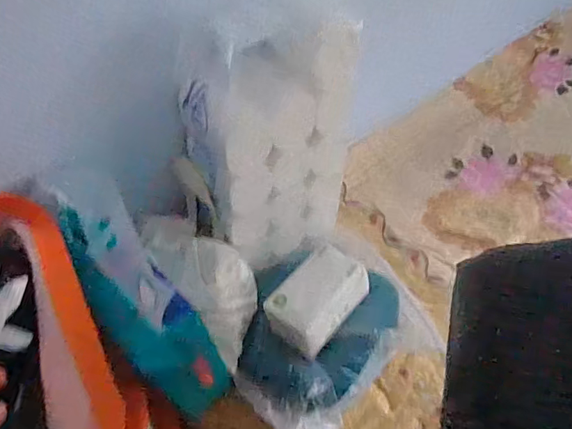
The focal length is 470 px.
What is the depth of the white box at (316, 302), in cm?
78.1
